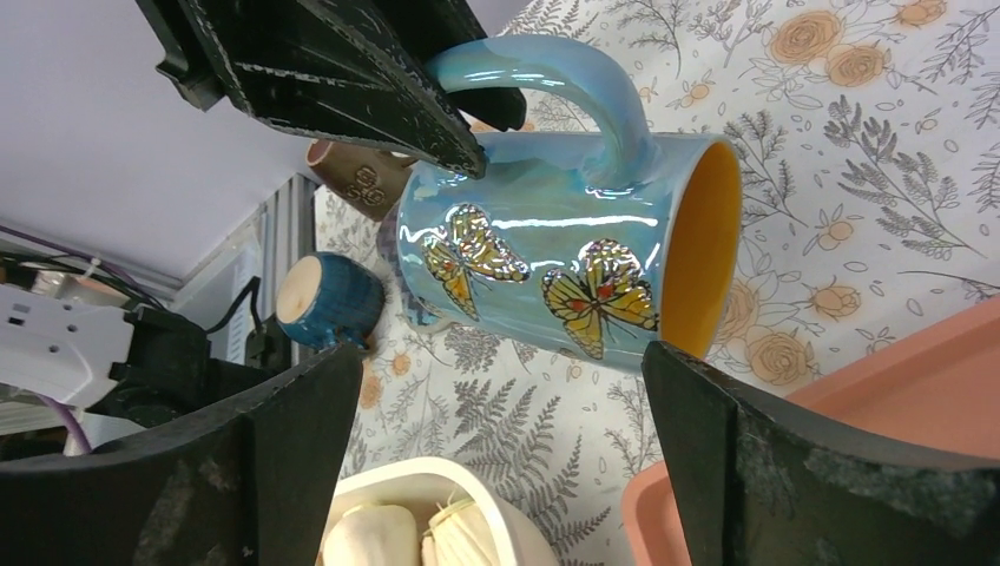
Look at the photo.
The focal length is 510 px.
<question>After a horizontal flip of the picture, which one should I tell a viewer is the rightmost, the blue mug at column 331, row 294 or the handle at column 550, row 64?</question>
<answer>The blue mug</answer>
<question>If you cut the photo vertically between the handle and the blue mug, would the blue mug be on the left-hand piece?</question>
<answer>Yes</answer>
<question>If you stood in front of the camera looking at it, would the tray at column 914, row 394 be on your left?</question>
<answer>Yes</answer>
